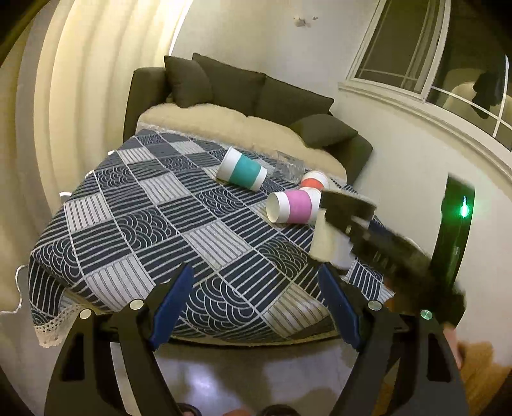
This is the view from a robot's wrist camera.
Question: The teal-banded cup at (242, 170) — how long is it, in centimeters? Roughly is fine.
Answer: 9 centimeters

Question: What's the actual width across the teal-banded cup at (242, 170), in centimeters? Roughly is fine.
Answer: 6 centimeters

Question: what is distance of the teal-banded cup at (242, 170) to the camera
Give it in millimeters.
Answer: 381 millimeters

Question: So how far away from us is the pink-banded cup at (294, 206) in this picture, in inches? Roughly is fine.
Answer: 13 inches

